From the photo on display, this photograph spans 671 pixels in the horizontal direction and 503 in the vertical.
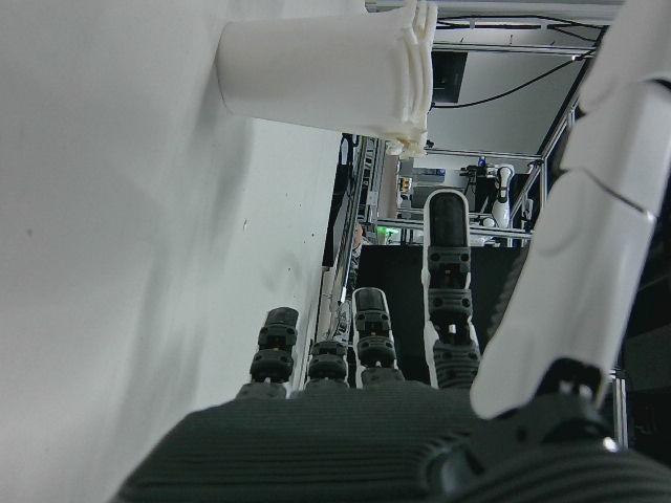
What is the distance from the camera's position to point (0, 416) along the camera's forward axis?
13.4cm

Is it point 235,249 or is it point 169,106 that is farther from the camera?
point 235,249

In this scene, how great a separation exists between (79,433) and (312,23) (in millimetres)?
212

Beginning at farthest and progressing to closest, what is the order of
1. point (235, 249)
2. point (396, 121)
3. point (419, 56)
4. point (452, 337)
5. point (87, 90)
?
point (235, 249), point (396, 121), point (419, 56), point (452, 337), point (87, 90)

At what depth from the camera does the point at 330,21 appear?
0.25 meters

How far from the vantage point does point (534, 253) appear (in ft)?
0.27

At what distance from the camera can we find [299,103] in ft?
0.83

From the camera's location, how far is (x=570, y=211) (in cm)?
7.9

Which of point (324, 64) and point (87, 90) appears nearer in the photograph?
point (87, 90)

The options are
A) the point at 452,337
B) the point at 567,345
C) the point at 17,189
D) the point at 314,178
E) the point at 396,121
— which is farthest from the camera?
the point at 314,178

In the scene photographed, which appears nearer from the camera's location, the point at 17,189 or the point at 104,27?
the point at 17,189

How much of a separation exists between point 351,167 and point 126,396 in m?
0.69

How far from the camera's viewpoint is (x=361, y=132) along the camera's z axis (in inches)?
10.46

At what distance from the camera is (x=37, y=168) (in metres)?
0.14

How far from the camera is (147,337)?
8.22 inches

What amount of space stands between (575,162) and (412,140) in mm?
185

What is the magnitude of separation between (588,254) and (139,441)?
20.1 centimetres

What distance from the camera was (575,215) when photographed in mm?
78

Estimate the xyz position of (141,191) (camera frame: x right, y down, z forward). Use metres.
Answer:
(-0.077, -0.025, 0.193)

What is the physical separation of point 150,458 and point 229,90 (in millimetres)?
223

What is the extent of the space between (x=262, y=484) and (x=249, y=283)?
0.913 feet

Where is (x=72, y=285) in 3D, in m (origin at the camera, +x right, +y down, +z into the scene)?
(-0.086, 0.010, 0.158)

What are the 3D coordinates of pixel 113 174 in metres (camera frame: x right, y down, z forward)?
(-0.080, -0.029, 0.174)
